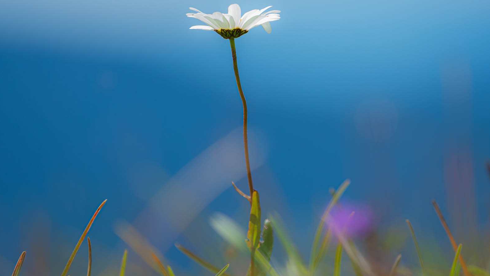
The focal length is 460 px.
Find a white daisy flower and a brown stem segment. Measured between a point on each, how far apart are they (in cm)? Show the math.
White daisy flower: at (235, 20), depth ≈ 21.5 cm
Brown stem segment: at (244, 117), depth ≈ 19.9 cm
Difference across the image ≈ 4.7 cm
Depth difference = 21.5 − 19.9 = 1.6 cm
Straight-line distance = √(difference across the image² + depth difference²) = √(4.7² + 1.6²) = 5.0 cm
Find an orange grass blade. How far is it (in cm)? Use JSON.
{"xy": [72, 259], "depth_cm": 18.9}
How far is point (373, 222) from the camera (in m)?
0.26
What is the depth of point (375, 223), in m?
0.26
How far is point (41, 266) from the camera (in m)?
0.18
